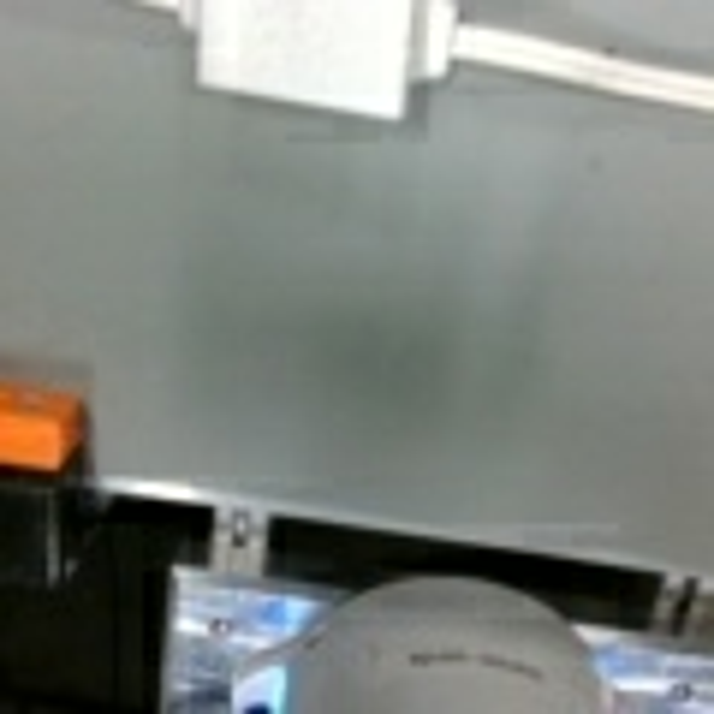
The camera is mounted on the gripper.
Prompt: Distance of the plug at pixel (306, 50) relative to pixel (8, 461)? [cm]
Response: Just about 12.9 cm.

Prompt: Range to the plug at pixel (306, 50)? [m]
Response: Approximately 0.182 m.

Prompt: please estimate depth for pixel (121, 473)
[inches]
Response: The camera is 9.9 in from pixel (121, 473).

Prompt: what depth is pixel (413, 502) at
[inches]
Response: Its depth is about 9.9 in.

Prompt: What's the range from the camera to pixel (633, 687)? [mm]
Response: Depth: 406 mm.

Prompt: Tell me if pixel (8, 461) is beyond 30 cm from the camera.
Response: no

